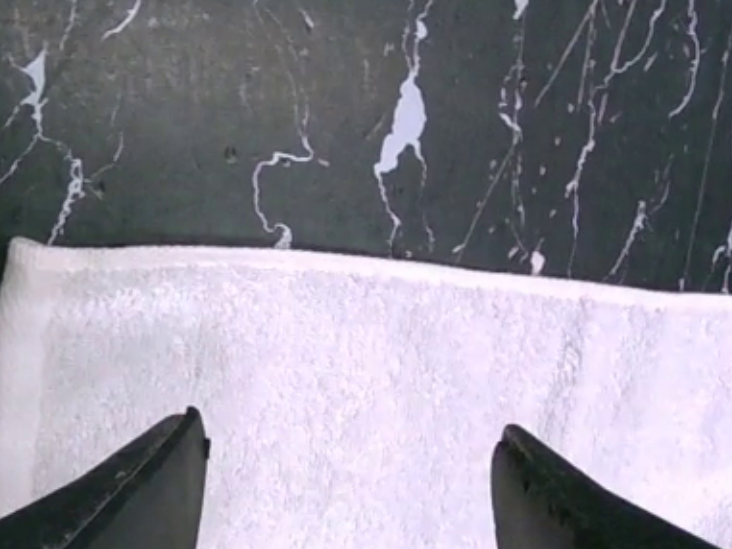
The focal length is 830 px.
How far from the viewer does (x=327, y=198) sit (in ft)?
0.788

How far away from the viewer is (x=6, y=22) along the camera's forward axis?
195 mm

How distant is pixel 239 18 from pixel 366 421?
0.125 m

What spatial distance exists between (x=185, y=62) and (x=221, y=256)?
5.1cm

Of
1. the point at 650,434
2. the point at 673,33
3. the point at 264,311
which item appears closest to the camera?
the point at 264,311

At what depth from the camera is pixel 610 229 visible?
0.290 metres

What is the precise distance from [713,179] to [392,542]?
17.5cm

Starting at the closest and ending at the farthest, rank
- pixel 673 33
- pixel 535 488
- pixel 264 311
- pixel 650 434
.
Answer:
pixel 535 488 < pixel 264 311 < pixel 673 33 < pixel 650 434

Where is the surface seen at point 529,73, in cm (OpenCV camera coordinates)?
(5.0, -6.2, 26.2)

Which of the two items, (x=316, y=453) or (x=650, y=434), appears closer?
(x=316, y=453)

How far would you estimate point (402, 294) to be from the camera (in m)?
0.257

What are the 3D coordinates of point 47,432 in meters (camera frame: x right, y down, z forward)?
(-0.084, 0.042, 0.216)

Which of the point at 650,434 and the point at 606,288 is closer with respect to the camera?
the point at 606,288

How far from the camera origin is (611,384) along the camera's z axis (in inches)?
11.99

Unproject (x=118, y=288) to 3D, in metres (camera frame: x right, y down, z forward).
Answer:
(-0.065, 0.004, 0.216)

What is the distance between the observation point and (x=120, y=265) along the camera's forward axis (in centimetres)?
21.3

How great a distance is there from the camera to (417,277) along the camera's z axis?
10.18 inches

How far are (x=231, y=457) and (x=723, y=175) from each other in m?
0.204

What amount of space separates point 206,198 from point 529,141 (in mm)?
106

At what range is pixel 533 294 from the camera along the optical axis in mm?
280

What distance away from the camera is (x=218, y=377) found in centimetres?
23.5

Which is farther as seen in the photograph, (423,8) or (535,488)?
(423,8)

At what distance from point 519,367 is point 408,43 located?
0.374 feet
